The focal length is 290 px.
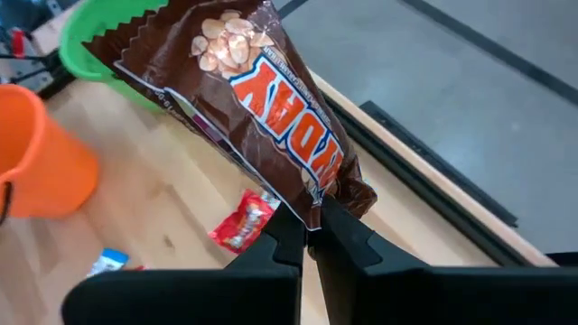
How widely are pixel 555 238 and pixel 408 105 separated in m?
0.733

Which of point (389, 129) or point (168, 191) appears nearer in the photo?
point (168, 191)

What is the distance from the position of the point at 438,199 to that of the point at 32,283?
541 mm

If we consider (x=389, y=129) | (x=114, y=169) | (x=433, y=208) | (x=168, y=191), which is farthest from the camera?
(x=389, y=129)

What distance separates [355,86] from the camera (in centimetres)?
141.1

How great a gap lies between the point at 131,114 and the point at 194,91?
48.6 centimetres

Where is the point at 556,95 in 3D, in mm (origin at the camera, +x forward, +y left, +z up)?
(1255, -1157, 284)

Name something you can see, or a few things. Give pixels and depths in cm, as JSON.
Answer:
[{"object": "dark brown candy", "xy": [262, 98], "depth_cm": 7.0}]

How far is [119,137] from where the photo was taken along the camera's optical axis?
0.467 metres

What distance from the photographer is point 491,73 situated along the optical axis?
133.8cm

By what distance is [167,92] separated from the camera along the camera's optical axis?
61 mm

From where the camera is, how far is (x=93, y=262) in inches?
15.56

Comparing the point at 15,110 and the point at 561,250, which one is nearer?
the point at 15,110

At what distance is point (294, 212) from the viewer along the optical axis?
8.5cm

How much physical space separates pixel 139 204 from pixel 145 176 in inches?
1.66

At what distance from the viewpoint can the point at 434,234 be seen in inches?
13.56

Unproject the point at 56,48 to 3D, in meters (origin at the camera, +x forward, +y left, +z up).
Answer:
(0.546, 0.433, 0.212)

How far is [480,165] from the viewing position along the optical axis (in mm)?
1183
